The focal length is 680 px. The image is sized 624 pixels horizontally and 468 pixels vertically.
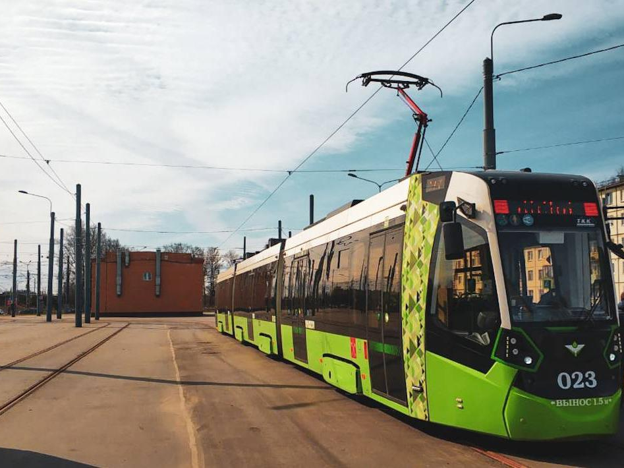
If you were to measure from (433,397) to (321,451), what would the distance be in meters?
1.37

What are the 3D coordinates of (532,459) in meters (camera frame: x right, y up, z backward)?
(2.22, -2.28, -6.75)

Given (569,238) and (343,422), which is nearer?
(569,238)

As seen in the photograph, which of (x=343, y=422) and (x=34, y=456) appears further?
(x=343, y=422)

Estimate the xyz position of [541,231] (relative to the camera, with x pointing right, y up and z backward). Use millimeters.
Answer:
(2481, 25, -7211)

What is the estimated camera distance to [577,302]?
6973 mm

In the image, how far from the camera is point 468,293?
722cm

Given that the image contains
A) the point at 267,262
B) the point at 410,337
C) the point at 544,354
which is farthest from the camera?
the point at 267,262

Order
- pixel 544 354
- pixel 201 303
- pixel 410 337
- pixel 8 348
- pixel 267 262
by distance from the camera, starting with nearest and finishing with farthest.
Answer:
pixel 544 354 < pixel 410 337 < pixel 267 262 < pixel 8 348 < pixel 201 303

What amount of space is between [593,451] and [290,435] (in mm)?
3381

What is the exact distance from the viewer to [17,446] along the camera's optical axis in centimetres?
764

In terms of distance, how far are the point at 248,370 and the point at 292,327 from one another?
168cm

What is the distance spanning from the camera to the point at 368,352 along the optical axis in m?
9.45

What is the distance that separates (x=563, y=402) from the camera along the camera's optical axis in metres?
6.61

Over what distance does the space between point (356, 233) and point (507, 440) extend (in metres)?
4.14

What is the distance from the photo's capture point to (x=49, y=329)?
37.7 meters

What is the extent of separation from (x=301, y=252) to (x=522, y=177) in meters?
7.63

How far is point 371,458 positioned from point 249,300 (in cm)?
1488

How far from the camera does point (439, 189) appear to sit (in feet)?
26.1

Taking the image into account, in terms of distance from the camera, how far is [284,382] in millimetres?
13200

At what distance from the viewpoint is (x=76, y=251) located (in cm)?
4228

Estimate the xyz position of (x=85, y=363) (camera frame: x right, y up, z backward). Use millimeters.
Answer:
(-5705, -3272, -17315)

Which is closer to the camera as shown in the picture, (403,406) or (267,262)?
(403,406)
